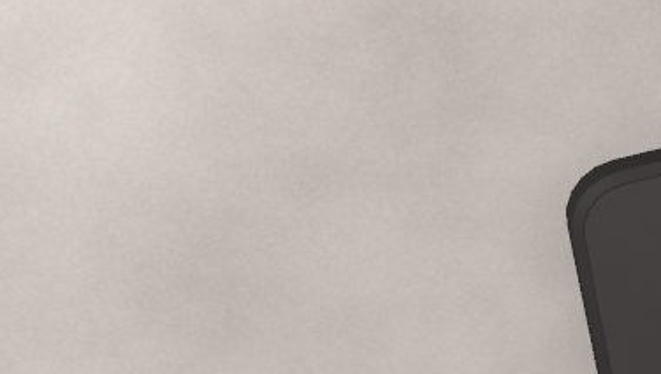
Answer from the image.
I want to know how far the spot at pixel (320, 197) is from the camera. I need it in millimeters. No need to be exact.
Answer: 217 mm
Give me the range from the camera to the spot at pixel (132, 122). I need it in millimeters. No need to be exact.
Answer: 211 mm
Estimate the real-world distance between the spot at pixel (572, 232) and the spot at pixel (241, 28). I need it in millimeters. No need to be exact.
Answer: 65 mm
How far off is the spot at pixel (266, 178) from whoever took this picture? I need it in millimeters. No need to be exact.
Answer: 216 mm
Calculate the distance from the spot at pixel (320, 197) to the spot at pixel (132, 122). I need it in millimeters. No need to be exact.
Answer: 34 mm
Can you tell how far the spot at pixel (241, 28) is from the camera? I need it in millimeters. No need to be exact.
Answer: 205 mm
